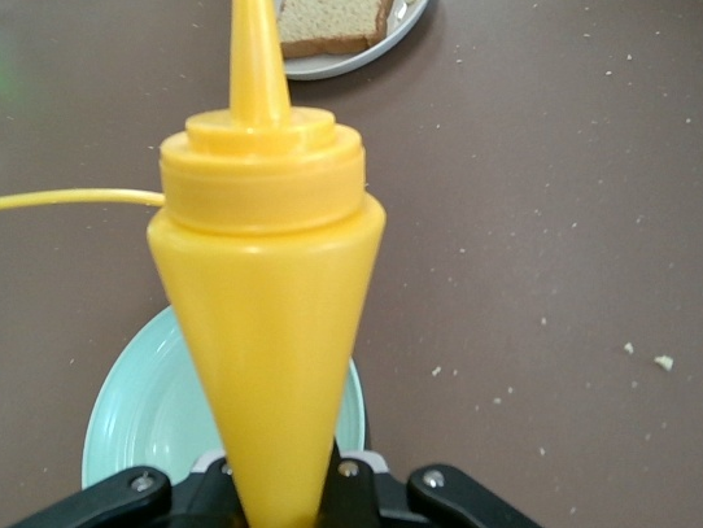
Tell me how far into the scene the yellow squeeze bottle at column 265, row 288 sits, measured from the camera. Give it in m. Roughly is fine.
0.08 meters
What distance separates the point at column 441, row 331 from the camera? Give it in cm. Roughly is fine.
32 centimeters
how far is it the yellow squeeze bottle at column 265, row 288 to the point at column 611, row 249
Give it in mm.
287 millimeters
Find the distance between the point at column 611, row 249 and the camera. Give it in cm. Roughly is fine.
31 centimeters
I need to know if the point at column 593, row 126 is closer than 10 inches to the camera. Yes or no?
no
